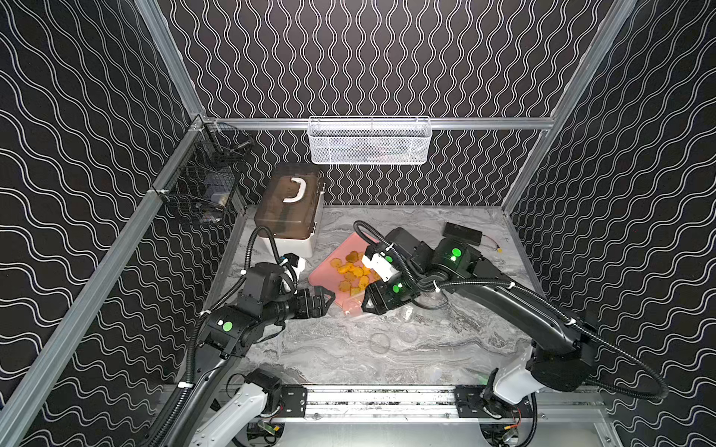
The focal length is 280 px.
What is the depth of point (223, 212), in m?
0.762
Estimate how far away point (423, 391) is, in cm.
78.8
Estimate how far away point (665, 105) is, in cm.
60.3
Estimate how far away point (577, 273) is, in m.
0.851
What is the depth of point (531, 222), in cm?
108.3
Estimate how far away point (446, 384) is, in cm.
79.5
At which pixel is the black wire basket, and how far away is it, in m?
(199, 180), 0.956 m
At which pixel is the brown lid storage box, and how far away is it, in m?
(289, 207), 1.087 m
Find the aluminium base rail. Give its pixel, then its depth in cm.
(292, 401), 75.7 cm
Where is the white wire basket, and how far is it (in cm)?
(358, 137), 60.8 cm
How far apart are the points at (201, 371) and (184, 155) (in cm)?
64.6
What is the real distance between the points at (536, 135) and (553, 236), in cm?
36.8
